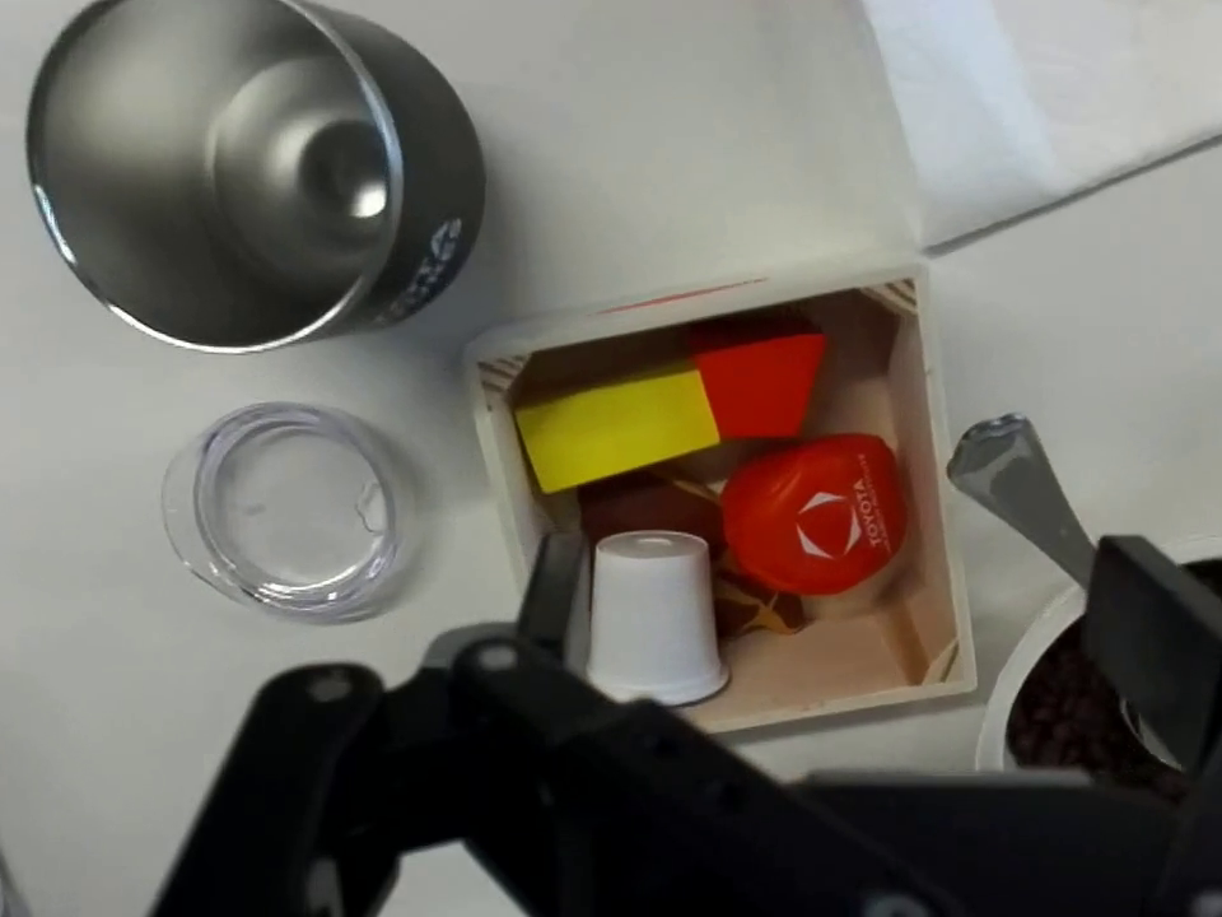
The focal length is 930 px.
Would a 0.07 metres slot accommodate the red block at (756, 352) widthwise?
A. No
B. Yes
B
Does the yellow block at (615, 428) measure wider than 0.05 metres across?
A. Yes
B. No
B
Tell me which of the red block at (756, 352) and the box at (881, 653) is more distant from the lens.
A. the red block
B. the box
B
how long the yellow block at (615, 428) in real life
A. 0.059 metres
B. 0.029 metres
C. 0.015 metres
A
